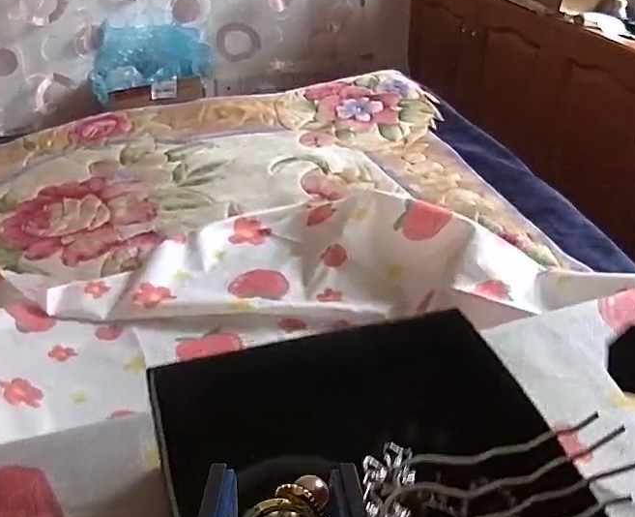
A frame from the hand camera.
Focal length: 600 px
> Does the spot at <520, 300> lie farther from the camera than the spot at <587, 316>? Reply YES or NO.
YES
> Does the spot at <31, 190> lie farther from the camera than the spot at <535, 78>? Reply YES or NO.
NO
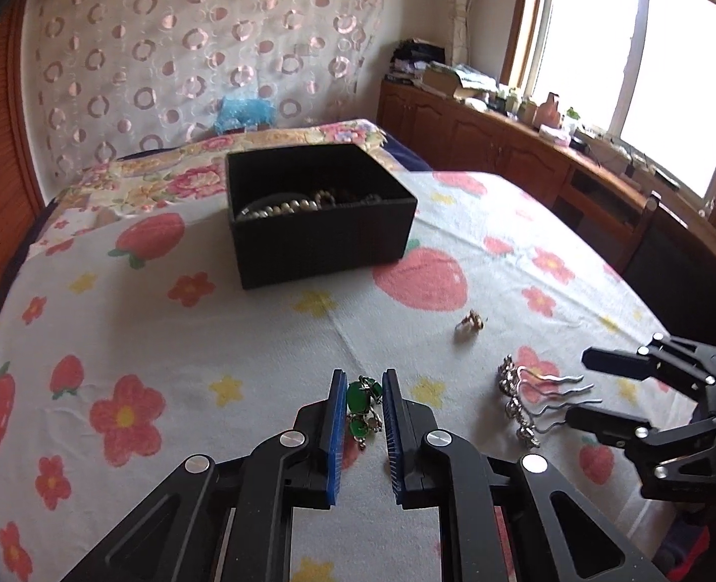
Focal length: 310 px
> Does the spot at <575, 125> lie farther from the camera than the spot at <330, 68>? Reply YES or NO.
NO
> Does the spot at <381, 513> lie farther from the camera than the spot at <521, 115>? Reply YES or NO.
NO
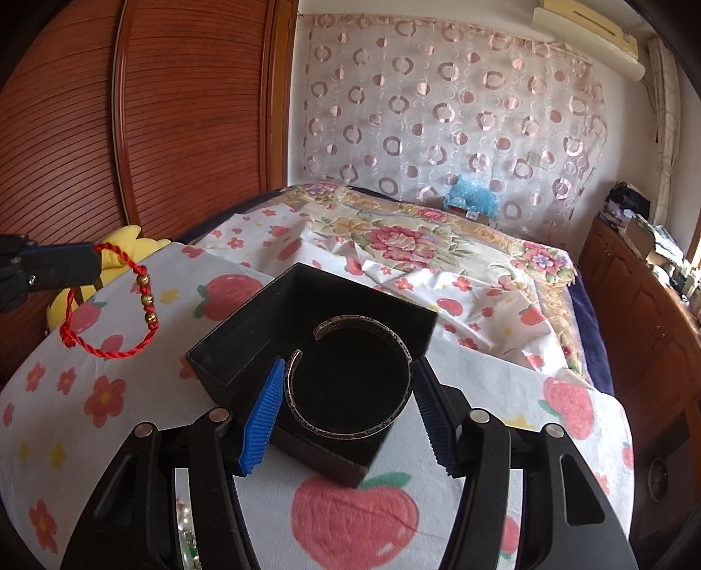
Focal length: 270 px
> Does the spot at <491, 140> lie farther from the camera than the spot at <307, 97>? Reply YES or NO.
NO
